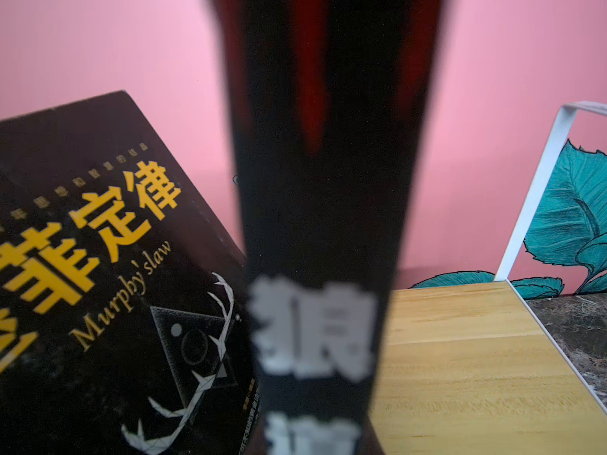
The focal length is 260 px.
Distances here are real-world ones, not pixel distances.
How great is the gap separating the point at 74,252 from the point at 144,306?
3.3 centimetres

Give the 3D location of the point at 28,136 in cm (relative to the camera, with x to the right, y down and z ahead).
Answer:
(-10.2, -3.2, 9.8)

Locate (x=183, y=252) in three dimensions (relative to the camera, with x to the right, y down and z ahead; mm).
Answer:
(-65, 13, 141)

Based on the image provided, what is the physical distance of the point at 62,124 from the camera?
109 mm

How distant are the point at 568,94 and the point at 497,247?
8.49 inches

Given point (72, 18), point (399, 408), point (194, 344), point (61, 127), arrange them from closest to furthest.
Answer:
1. point (61, 127)
2. point (194, 344)
3. point (399, 408)
4. point (72, 18)

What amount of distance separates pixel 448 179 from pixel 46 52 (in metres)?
0.522

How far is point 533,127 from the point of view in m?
0.328

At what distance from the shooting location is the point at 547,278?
1.467 ft

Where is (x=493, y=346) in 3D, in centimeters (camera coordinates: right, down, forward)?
(15.2, 8.9, 19.9)

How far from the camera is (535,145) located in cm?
33.9

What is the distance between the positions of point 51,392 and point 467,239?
1.595 feet

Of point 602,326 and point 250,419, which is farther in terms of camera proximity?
point 602,326

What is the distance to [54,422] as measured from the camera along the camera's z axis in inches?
3.20

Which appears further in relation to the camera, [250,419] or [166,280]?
[250,419]

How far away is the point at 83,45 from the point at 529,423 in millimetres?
523

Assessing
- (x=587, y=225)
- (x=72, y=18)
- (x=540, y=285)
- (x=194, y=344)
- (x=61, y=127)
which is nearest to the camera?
(x=61, y=127)

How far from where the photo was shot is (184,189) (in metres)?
0.155

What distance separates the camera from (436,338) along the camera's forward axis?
0.212 metres

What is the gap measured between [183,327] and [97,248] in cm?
5.1

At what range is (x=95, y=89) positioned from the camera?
0.324 meters

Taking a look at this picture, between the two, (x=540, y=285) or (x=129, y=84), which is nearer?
(x=129, y=84)

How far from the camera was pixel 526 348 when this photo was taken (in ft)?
0.632
